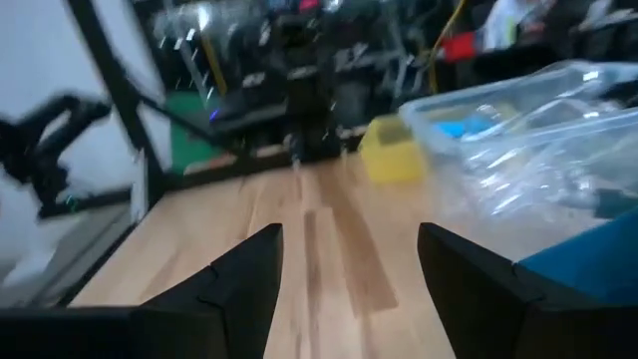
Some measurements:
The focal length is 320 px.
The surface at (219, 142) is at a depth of 0.691 m.
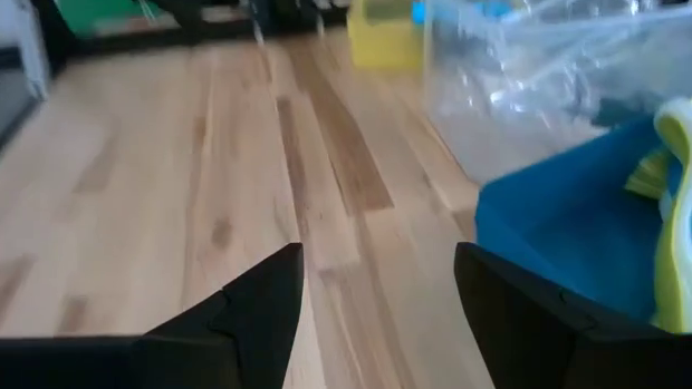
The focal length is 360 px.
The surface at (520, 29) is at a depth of 0.226 m.
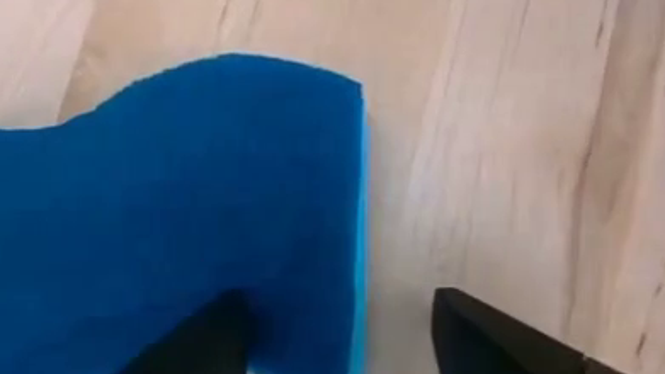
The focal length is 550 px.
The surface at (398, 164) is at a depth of 0.119 m.
